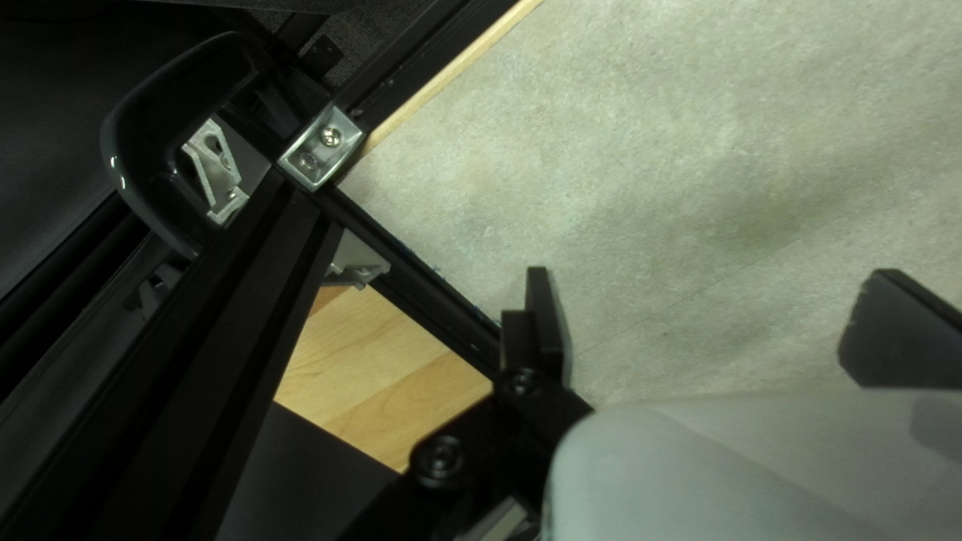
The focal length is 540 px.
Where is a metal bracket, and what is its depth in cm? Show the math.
Pixel: (328, 142)
Endpoints: (295, 177), (350, 118)
Size in the image = sqrt((350 - 295)^2 + (177 - 118)^2) = 81 px
Real size: about 3.4 cm
Distance from the camera = focal length * real size / size in the image = 540 * 3.4 / 81 = 22.7 cm
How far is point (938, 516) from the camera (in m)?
0.06
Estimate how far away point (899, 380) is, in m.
0.13
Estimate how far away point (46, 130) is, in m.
0.59
